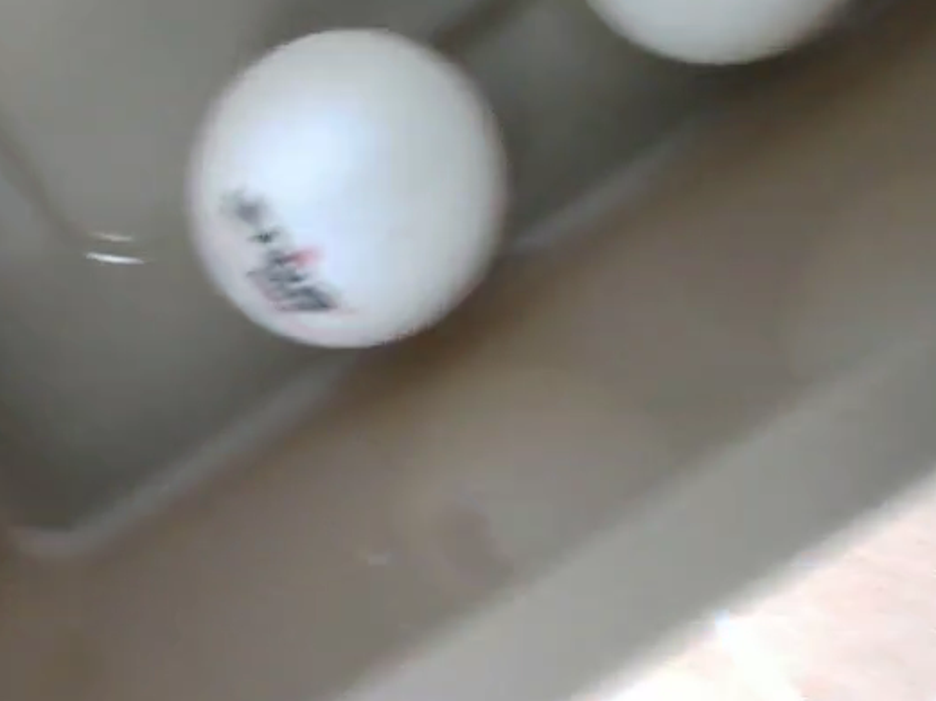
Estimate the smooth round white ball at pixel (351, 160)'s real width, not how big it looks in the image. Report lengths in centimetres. 4 centimetres.
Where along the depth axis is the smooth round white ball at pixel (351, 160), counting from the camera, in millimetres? 192 millimetres.
